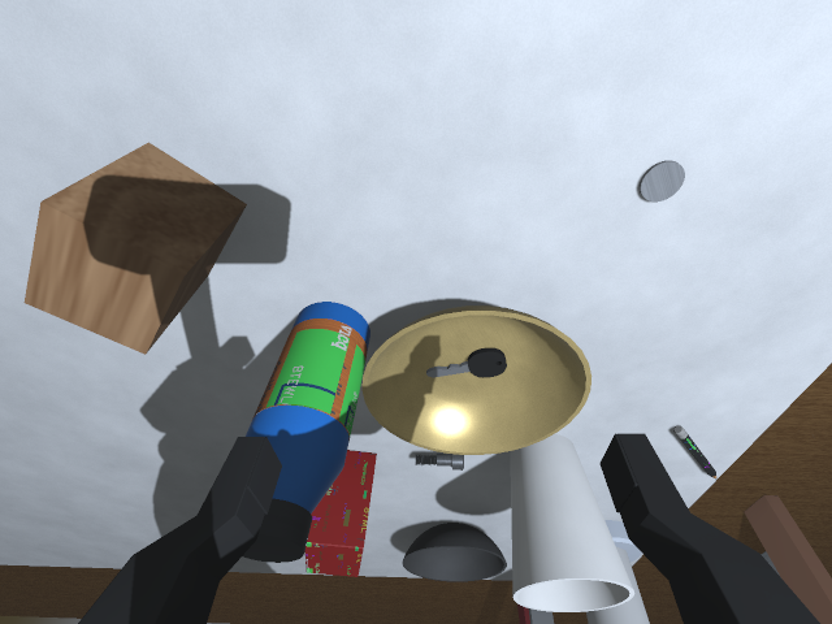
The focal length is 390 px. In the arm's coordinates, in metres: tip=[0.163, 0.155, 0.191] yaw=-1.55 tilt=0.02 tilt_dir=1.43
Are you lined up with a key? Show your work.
Key: pixel (475, 364)
Going straight down, the gripper lands at: (440, 244)
Error right in the picture ≈ 0.022 m
Error up in the picture ≈ -0.083 m
Picture right, in the arm's axes = (cos(yaw), sin(yaw)) = (cos(-1.55), sin(-1.55)) = (0.021, -1.000)
Picture up, in the arm's axes = (-sin(yaw), cos(yaw)) = (1.000, 0.021)
Move = error right · picture right + error up · picture up = 0.022 · (0.021, -1.000) + (-0.083) · (1.000, 0.021) = (-0.083, -0.024) m
Goal = tip + move = (0.163, 0.155) + (-0.083, -0.024) = (0.080, 0.131) m
Distance to move = √((-0.083)² + (-0.024)²) = 0.086 m
Lined up (within 0.02 m)? 0.086 ≥ 0.02, so no
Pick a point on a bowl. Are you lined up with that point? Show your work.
Bowl: pixel (471, 401)
Going straight down, the gripper lands at: (440, 244)
Error right in the picture ≈ 0.021 m
Error up in the picture ≈ -0.123 m
Picture right, in the arm's axes = (cos(yaw), sin(yaw)) = (cos(-1.55), sin(-1.55)) = (0.021, -1.000)
Picture up, in the arm's axes = (-sin(yaw), cos(yaw)) = (1.000, 0.021)
Move = error right · picture right + error up · picture up = 0.021 · (0.021, -1.000) + (-0.123) · (1.000, 0.021) = (-0.123, -0.024) m
Goal = tip + move = (0.163, 0.155) + (-0.123, -0.024) = (0.040, 0.131) m
Distance to move = √((-0.123)² + (-0.024)²) = 0.125 m
Lined up (within 0.02 m)? 0.125 ≥ 0.02, so no
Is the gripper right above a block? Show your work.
Block: pixel (129, 246)
Going straight down, the gripper lands at: (440, 244)
Error right in the picture ≈ -0.110 m
Error up in the picture ≈ 0.036 m
Picture right, in the arm's axes = (cos(yaw), sin(yaw)) = (cos(-1.55), sin(-1.55)) = (0.021, -1.000)
Picture up, in the arm's axes = (-sin(yaw), cos(yaw)) = (1.000, 0.021)
Move = error right · picture right + error up · picture up = -0.110 · (0.021, -1.000) + 0.036 · (1.000, 0.021) = (0.034, 0.111) m
Goal = tip + move = (0.163, 0.155) + (0.034, 0.111) = (0.197, 0.266) m
Distance to move = √(0.034² + 0.111²) = 0.116 m
Lined up (within 0.02 m)? 0.116 ≥ 0.02, so no
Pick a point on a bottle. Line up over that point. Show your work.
Bottle: pixel (308, 421)
Going straight down, the gripper lands at: (440, 244)
Error right in the picture ≈ -0.058 m
Error up in the picture ≈ -0.040 m
Picture right, in the arm's axes = (cos(yaw), sin(yaw)) = (cos(-1.55), sin(-1.55)) = (0.021, -1.000)
Picture up, in the arm's axes = (-sin(yaw), cos(yaw)) = (1.000, 0.021)
Move = error right · picture right + error up · picture up = -0.058 · (0.021, -1.000) + (-0.040) · (1.000, 0.021) = (-0.041, 0.057) m
Goal = tip + move = (0.163, 0.155) + (-0.041, 0.057) = (0.122, 0.212) m
Distance to move = √((-0.041)² + 0.057²) = 0.070 m
Already lined up (within 0.02 m)? 0.070 ≥ 0.02, so no
